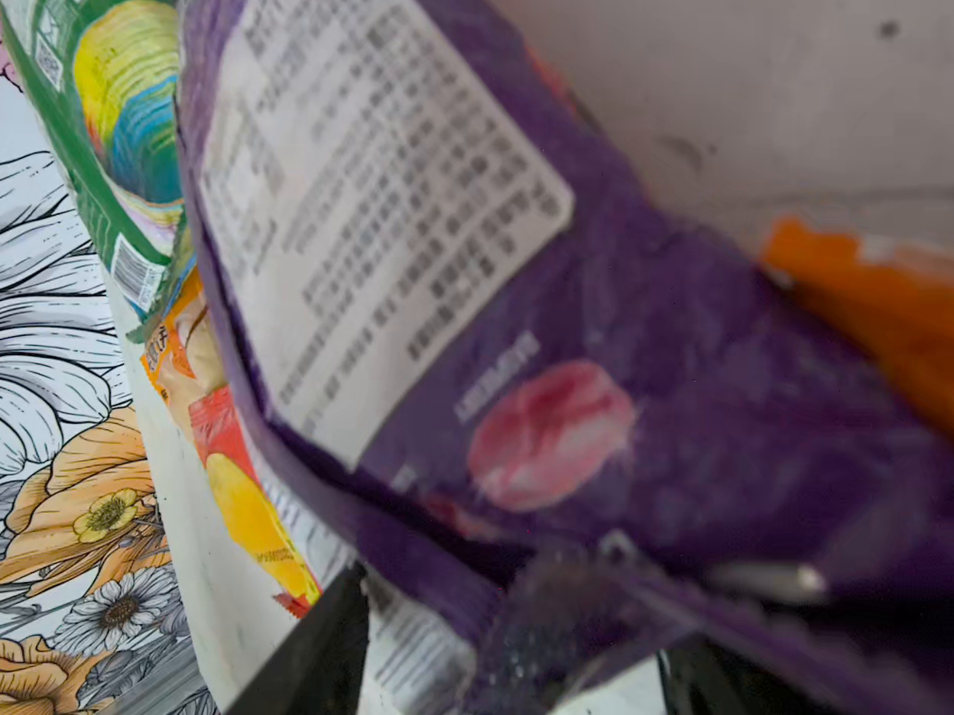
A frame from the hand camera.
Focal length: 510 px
Prompt: What is the two-direction offset between the gripper axis and the green packet? Reply in plain English.
Response: Lining the jaws up with the green packet requires a translation of 118 millimetres to the left and 86 millimetres up.

Prompt: Camera-to-green packet range? Reply in plain English.
Response: The green packet lies at roughly 147 millimetres from the camera.

